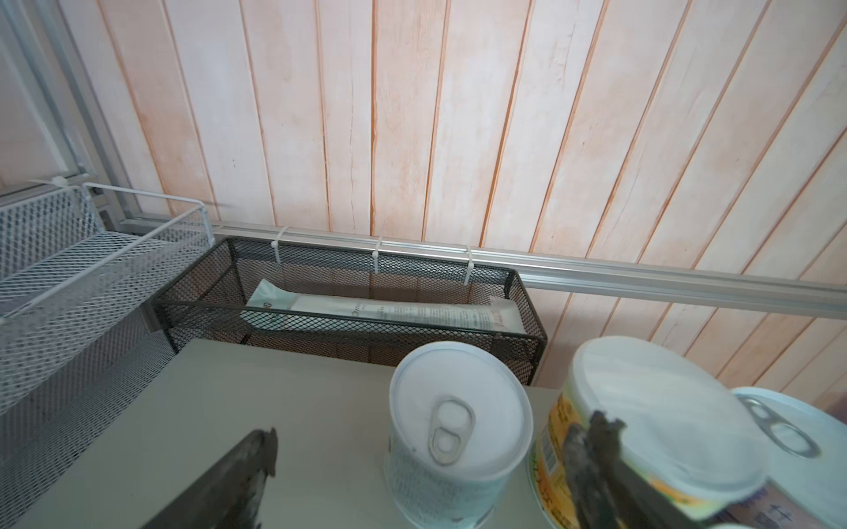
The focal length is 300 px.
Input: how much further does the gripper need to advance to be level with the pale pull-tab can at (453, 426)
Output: 1.5 inches more.
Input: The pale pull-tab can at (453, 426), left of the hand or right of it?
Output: The pale pull-tab can at (453, 426)? right.
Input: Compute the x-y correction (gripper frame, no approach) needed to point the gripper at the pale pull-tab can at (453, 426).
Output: Go 0.8 inches to the right and 1.6 inches down.
